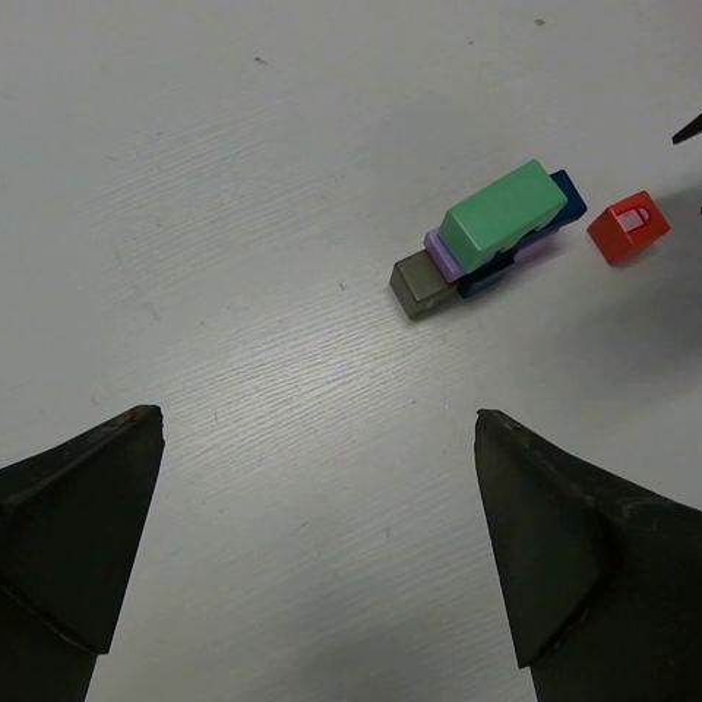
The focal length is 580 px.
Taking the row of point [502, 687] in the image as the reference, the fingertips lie above it.
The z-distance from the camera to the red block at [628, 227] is 35 cm.
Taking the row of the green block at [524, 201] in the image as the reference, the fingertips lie below it.
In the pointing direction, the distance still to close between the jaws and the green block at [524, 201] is 17 cm.
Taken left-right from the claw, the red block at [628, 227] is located 18 cm to the right.
